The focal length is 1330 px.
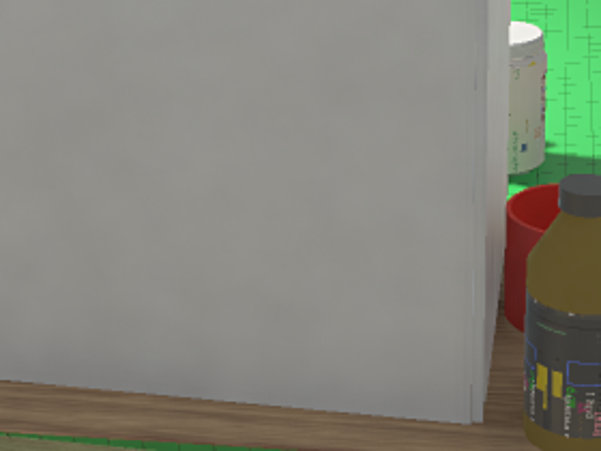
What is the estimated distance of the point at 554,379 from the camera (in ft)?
2.50

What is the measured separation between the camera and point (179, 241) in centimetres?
80.1

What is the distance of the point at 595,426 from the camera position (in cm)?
76.9

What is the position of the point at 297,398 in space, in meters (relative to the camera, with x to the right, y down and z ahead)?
(-0.002, 0.105, 0.831)

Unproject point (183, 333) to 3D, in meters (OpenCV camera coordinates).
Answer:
(-0.072, 0.067, 0.828)

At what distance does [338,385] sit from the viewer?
821mm

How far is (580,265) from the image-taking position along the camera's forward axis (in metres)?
0.73

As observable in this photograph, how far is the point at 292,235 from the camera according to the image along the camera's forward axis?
784mm

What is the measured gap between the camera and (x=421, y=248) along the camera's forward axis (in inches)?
30.37

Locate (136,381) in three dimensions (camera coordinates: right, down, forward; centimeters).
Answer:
(-10.4, 9.8, 85.0)

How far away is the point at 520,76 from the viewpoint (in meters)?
1.11

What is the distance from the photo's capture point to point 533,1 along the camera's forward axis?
164.1 centimetres
